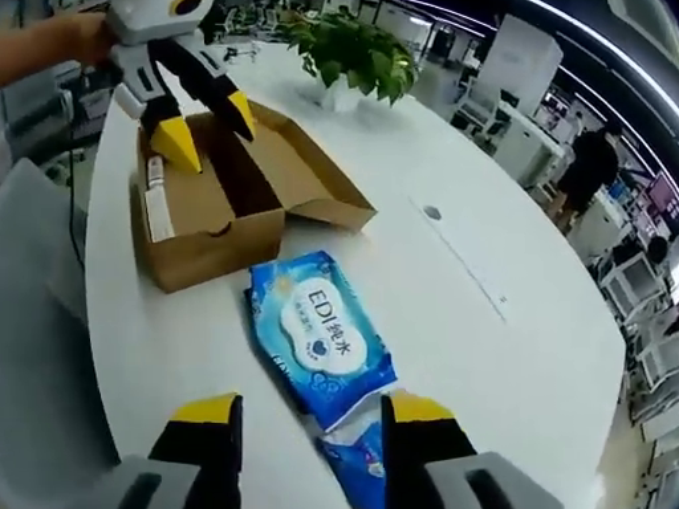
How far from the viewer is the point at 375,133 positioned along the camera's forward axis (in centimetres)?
70.8

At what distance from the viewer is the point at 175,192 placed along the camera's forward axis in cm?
39.0

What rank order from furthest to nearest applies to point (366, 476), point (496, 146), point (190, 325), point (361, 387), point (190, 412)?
point (496, 146)
point (190, 325)
point (361, 387)
point (366, 476)
point (190, 412)

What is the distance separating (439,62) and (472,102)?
2711mm

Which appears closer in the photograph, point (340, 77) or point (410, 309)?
point (410, 309)

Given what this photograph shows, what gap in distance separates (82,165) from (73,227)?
1929 mm

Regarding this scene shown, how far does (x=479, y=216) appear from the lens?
1.931 feet

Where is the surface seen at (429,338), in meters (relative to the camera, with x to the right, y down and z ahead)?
(0.122, 0.111, 0.351)

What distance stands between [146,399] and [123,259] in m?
0.195

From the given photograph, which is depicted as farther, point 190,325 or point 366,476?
point 190,325

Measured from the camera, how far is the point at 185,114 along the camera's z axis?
0.569m

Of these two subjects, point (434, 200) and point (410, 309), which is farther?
point (434, 200)

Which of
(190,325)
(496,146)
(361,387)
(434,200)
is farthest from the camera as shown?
(496,146)

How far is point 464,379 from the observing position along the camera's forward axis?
32.4 centimetres

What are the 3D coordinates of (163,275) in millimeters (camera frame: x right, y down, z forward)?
(-191, 20, 261)

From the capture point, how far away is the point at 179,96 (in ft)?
2.117

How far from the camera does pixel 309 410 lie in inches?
9.15

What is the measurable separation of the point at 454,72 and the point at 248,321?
585.2 centimetres

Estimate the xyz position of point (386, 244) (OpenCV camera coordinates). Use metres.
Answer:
(0.075, -0.016, 0.440)

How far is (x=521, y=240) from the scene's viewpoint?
59.7 cm

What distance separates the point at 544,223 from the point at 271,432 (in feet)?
3.064

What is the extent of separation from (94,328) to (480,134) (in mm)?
3583

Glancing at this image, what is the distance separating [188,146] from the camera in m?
0.170
